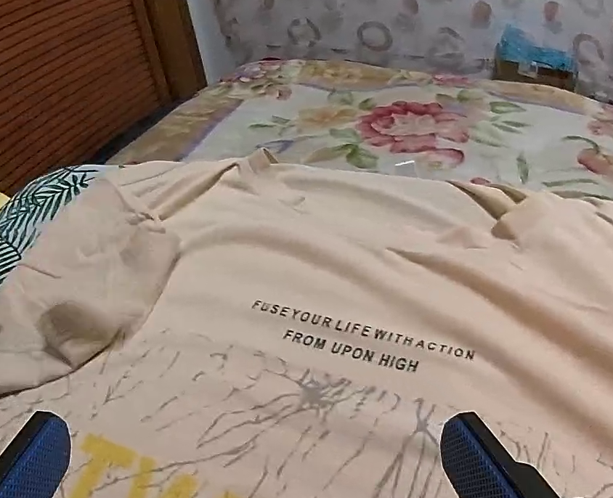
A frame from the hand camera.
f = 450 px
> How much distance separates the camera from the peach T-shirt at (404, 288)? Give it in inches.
8.8 in
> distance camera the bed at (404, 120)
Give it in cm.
97.3 cm
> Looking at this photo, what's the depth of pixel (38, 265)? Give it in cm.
26.3 cm
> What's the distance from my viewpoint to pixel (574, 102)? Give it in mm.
1010 mm
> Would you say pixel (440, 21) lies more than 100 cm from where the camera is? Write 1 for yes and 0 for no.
1
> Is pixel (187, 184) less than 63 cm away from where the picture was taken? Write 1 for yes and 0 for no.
1
